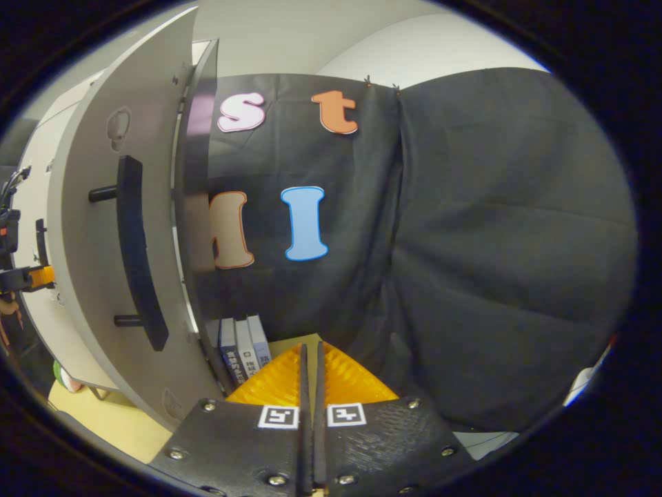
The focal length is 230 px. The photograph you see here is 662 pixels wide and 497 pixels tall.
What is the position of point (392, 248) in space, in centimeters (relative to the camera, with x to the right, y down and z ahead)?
(28.7, -0.3, 101.3)

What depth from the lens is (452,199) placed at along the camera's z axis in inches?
28.93

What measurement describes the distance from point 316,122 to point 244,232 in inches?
22.89

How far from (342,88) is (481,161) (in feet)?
2.316

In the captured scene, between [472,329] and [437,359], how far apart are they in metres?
0.253

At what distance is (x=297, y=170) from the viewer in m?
0.781

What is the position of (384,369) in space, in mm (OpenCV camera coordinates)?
(346, 830, 1143)

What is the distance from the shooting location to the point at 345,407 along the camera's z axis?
0.219 feet

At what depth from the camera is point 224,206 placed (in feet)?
2.297

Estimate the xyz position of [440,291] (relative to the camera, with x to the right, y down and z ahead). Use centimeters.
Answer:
(44.7, 19.2, 80.2)

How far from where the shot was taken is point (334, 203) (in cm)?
85.8

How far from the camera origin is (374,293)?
3.443ft

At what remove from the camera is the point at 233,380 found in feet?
1.253

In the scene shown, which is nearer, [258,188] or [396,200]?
[258,188]

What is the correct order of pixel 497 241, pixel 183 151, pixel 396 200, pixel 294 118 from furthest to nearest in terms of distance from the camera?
pixel 396 200, pixel 294 118, pixel 497 241, pixel 183 151

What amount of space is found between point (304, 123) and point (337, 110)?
178 mm

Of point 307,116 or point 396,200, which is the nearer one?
point 307,116

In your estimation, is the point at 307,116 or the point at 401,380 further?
the point at 401,380

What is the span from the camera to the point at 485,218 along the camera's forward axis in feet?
2.051

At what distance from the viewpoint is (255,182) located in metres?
0.733

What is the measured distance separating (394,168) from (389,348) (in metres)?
1.064

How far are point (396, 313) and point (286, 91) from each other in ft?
4.205

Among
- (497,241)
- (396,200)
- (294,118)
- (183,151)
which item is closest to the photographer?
(183,151)
